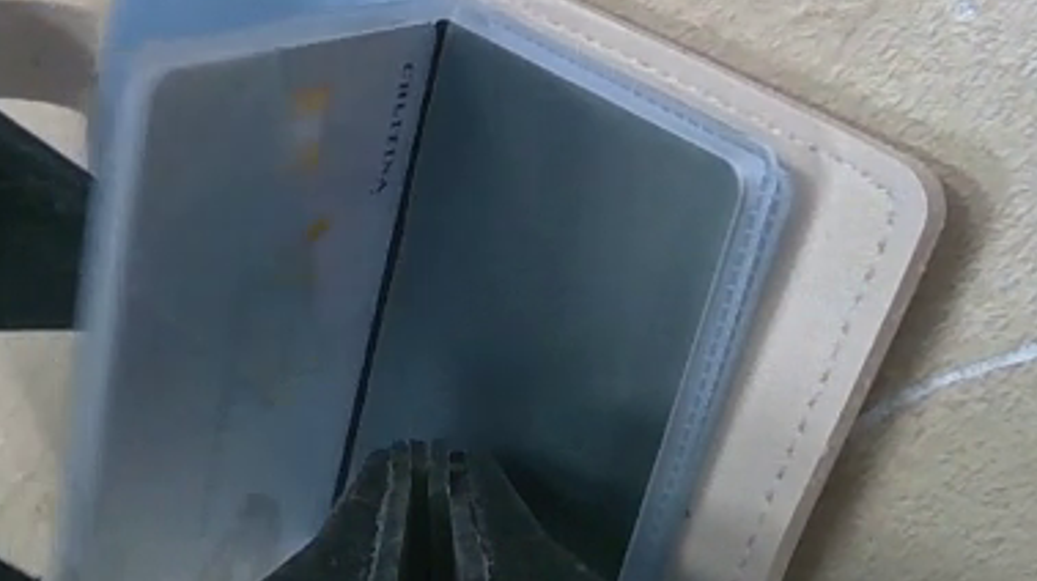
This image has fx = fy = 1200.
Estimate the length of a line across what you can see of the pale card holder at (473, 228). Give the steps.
Physical size ≈ 8.2 cm
Edge pixels: (96, 201), (804, 518)
Size in pixels = √((804 − 96)² + (518 − 201)²) = 776 px
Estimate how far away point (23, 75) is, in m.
0.254
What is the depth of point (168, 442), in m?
0.144
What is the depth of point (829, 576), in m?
0.129
